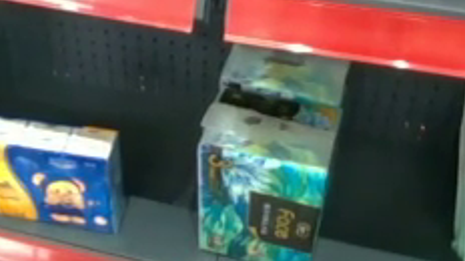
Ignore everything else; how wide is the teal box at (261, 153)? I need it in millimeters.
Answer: 129 mm
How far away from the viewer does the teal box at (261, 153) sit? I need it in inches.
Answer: 25.5 in
